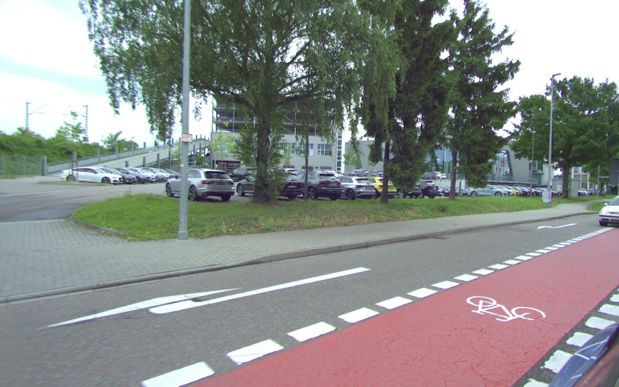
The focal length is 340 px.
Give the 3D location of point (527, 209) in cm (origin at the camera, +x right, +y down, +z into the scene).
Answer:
(1435, 104, 2225)

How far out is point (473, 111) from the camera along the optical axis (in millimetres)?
21368

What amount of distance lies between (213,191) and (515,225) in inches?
519

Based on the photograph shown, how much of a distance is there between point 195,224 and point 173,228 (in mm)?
579

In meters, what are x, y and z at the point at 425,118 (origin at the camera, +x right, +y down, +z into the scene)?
(5.31, -3.32, 15.42)

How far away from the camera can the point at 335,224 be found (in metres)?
11.3

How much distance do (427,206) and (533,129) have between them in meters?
35.5

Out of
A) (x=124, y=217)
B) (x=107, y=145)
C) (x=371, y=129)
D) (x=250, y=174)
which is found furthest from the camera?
(x=107, y=145)

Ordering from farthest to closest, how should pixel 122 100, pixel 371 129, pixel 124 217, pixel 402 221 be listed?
pixel 371 129 → pixel 402 221 → pixel 122 100 → pixel 124 217

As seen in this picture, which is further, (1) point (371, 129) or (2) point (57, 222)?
(1) point (371, 129)

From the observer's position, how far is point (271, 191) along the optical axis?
14.4m

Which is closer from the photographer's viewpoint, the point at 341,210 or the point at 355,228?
the point at 355,228

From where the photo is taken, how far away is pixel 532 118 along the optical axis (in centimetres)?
4107

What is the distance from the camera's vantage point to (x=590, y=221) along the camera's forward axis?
17.2m

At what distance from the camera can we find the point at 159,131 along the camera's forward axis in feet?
40.8

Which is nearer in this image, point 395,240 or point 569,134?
point 395,240

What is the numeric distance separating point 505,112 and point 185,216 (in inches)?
737

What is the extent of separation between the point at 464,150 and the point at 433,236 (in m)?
12.0

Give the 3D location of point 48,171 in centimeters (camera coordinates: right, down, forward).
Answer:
(-2858, -233, 3738)

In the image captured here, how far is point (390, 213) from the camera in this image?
14.2 m

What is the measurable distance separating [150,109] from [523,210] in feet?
71.0

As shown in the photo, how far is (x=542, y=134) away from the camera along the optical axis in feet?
125

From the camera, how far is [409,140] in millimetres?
14396
